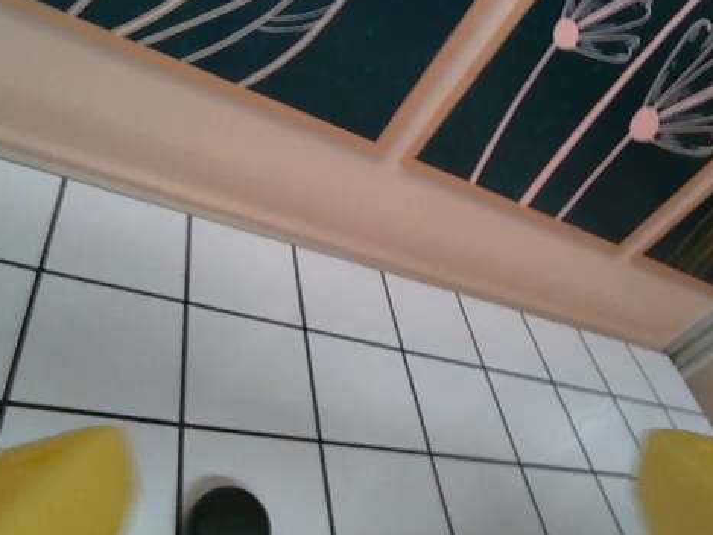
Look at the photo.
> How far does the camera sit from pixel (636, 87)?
Close to 54.4 cm.
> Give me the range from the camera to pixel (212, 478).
It's roughly 37.3 cm from the lens.
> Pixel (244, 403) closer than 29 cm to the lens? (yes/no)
no
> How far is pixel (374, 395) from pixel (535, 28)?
Roughly 33.1 cm.
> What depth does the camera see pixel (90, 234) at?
Somewhere near 44.8 cm.
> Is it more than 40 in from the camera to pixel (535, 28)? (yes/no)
no
